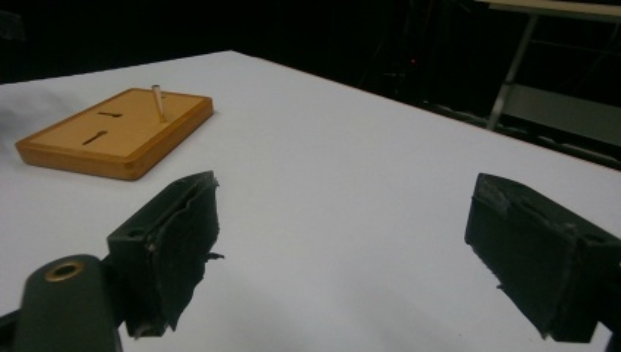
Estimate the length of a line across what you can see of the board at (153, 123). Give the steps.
Physical size ≈ 18.0 cm
Opposite edges: (58, 169), (209, 97)
Size in pixels = √((209 - 58)² + (169 - 97)²) = 167 px
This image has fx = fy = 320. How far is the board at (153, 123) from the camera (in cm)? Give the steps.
Distance = focal length × physical size / size in pixels = 320 × 18.0 / 167 = 34.5 cm
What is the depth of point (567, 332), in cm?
6.3
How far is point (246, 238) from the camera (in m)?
0.24
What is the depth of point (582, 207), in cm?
29.6
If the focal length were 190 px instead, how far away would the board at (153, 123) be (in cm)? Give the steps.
Distance = focal length × physical size / size in pixels = 190 × 18.0 / 167 = 20.5 cm
